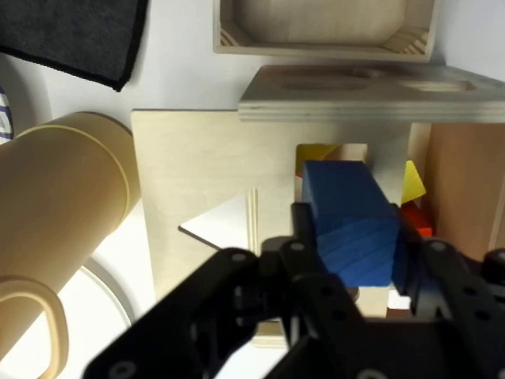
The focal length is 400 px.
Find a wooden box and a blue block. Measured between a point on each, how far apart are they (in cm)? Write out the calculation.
Wooden box: pixel (362, 23), depth ≈ 28.9 cm
Blue block: pixel (355, 214), depth ≈ 14.3 cm
Difference in the image plane ≈ 13.3 cm
Depth difference = 28.9 - 14.3 = 14.6 cm
Straight-line distance = √(difference in the image plane² + depth difference²) = √(13.3² + 14.6²) = 19.7 cm
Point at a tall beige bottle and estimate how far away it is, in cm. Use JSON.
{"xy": [20, 209], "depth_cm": 20.0}
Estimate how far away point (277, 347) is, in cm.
25.8
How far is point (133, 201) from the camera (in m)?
0.316
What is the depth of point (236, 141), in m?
0.190
